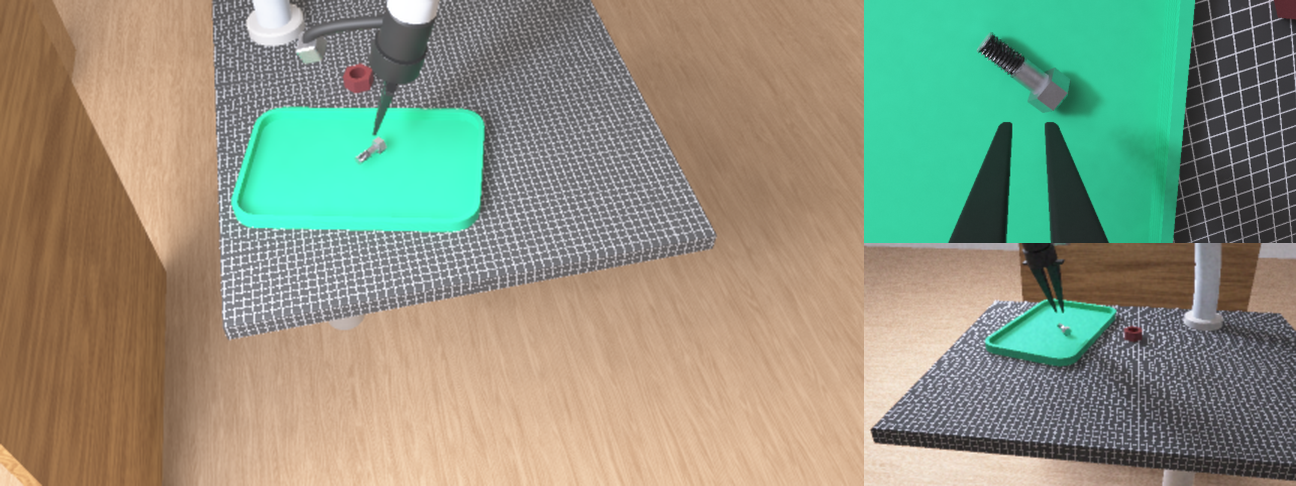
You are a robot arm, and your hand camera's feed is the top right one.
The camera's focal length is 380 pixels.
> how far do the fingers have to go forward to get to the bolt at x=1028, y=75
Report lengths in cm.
Roughly 3.9 cm ahead of the tips.
